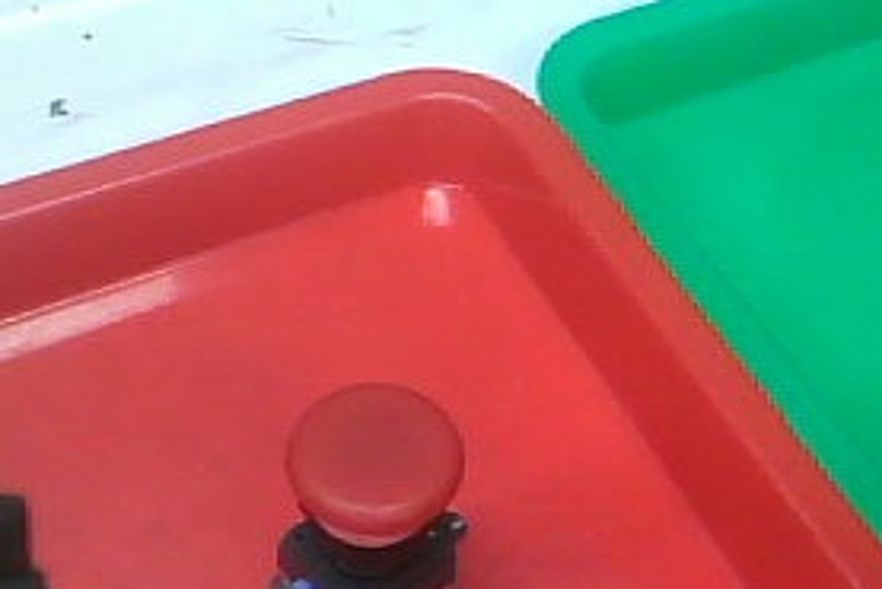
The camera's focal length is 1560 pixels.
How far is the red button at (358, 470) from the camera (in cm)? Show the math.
Real size ~ 3.6 cm
Edges: (301, 499), (452, 423)
Size in the image = sqrt((452 - 301)**2 + (499 - 423)**2) = 169 px
Depth = focal length * real size / size in the image = 1560 * 3.6 / 169 = 33.2 cm
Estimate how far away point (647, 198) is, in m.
0.46
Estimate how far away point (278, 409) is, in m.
0.43
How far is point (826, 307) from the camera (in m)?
0.48
